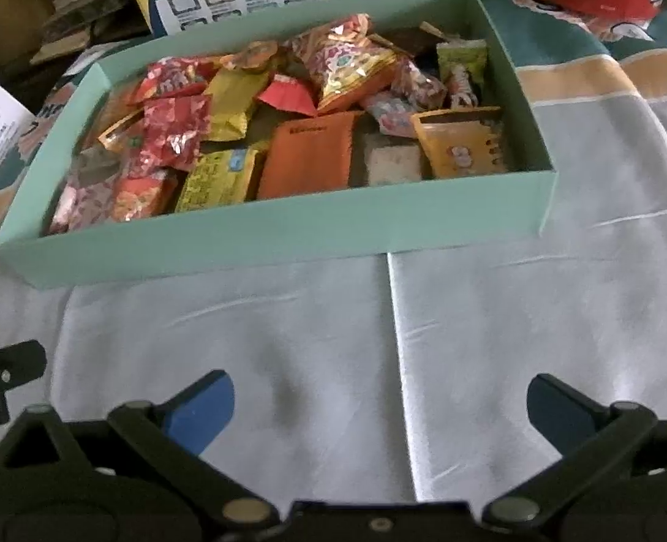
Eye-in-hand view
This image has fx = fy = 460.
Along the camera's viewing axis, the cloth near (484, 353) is 0.227 metres out.
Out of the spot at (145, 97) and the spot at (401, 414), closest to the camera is the spot at (401, 414).
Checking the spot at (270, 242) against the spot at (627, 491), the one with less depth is the spot at (627, 491).
